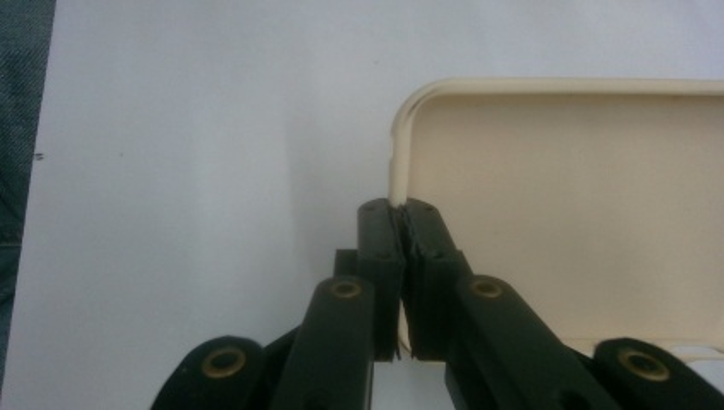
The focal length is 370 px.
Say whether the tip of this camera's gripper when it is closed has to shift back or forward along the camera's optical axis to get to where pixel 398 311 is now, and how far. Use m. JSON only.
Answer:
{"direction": "back", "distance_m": 0.035}

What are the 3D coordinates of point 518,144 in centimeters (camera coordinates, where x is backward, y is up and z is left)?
(-11.5, 1.9, -4.9)

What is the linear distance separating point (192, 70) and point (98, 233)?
80mm

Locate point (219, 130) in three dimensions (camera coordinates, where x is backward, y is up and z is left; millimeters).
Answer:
(-163, 33, 63)

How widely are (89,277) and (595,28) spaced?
30.7cm

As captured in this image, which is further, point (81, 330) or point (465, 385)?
point (81, 330)

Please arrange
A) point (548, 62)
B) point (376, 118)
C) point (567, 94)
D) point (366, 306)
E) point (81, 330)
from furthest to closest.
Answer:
point (548, 62)
point (376, 118)
point (81, 330)
point (567, 94)
point (366, 306)

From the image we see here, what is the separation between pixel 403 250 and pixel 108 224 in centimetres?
12.0

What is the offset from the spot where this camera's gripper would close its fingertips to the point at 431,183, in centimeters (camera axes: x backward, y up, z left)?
(-0.6, 1.3, -1.3)

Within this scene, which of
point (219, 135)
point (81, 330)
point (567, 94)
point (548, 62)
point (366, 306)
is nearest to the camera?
point (366, 306)

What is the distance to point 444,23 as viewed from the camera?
211 millimetres

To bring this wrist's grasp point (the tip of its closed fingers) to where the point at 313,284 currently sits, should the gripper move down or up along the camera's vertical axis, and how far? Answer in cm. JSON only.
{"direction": "down", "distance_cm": 2.6}

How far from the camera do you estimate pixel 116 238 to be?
141 mm

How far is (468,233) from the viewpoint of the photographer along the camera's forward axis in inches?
4.80

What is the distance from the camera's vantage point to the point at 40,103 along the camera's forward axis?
0.165 meters

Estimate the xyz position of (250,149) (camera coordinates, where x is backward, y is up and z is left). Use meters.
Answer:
(-0.164, 0.024, 0.049)

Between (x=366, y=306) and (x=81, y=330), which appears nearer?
(x=366, y=306)

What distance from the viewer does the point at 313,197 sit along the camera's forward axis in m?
0.164

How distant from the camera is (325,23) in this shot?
0.632 ft

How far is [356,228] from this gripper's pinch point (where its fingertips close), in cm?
5.1

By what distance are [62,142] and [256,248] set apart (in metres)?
0.088

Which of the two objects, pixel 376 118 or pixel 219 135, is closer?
pixel 219 135

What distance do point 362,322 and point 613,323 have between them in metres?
0.112

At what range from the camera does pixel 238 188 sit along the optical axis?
6.21 inches

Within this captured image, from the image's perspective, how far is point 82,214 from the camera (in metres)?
0.141

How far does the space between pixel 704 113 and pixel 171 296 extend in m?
0.190

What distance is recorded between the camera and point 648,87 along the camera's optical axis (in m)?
0.100
